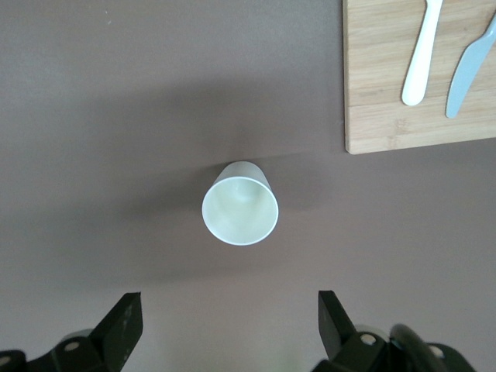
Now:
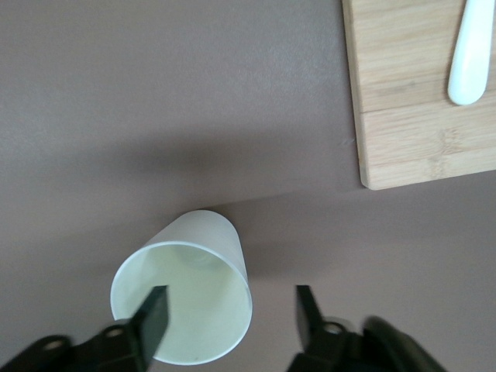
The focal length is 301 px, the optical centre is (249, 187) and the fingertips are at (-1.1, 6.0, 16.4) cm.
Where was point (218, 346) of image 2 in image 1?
[257, 235]
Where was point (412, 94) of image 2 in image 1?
[380, 96]
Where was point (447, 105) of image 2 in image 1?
[401, 104]
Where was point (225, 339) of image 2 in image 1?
[262, 230]
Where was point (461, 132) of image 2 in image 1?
[408, 121]
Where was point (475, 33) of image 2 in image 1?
[420, 63]
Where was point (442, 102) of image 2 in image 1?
[399, 102]
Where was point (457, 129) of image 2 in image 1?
[406, 119]
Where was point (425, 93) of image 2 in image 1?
[388, 96]
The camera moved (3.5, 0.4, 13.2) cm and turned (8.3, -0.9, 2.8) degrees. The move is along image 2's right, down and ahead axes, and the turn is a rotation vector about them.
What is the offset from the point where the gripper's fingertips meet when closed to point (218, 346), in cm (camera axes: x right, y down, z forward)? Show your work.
Match in image 1: (257, 235)
Lens distortion: small
With the camera's turn undone = (257, 235) rotated by (-8.3, 0.9, -2.8) degrees = (266, 281)
Parallax in y = 281 - 346 = -65 px
Pixels from centre = 281 - 187 = 94 px
Depth = (focal length * move down - pixels from centre * move ahead) / parallax = (301 * 0.4 - 94 * 13.2) / (-65) = (120.4 - 1240.8) / (-65) = -1120.4 / (-65) = 17.2 cm
Right of the camera = (x - centre x) * depth / focal length = (218 - 249) * 17.2 / 301 = -1.8 cm
Down from the camera = (y - centre y) * depth / focal length = (346 - 187) * 17.2 / 301 = 9.1 cm
Offset = (right, down, depth) - fingertips = (-1.8, 9.1, 17.2) - (-1.1, 6.0, 16.4) = (-0.7, 3.1, 0.8) cm
Would the fingertips close on that exact spot? no
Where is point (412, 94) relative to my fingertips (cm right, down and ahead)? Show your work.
Match in image 1: (380, 96)
Lens distortion: small
With the camera's turn undone = (380, 96) rotated by (-8.3, 0.9, -2.8) degrees = (378, 135)
Parallax in y = 135 - 94 = 41 px
Pixels from centre = 135 - 187 = -52 px
Depth = (focal length * move down - pixels from centre * move ahead) / parallax = (301 * 0.4 - (-52) * 13.2) / 41 = (120.4 - (-686.4)) / 41 = 806.8 / 41 = 19.7 cm
Right of the camera ≈ 10.8 cm
Down from the camera ≈ -6.2 cm
Offset = (right, down, depth) - fingertips = (10.8, -6.2, 19.7) - (-1.1, 6.0, 16.4) = (11.9, -12.2, 3.3) cm
Would the fingertips close on that exact spot? no
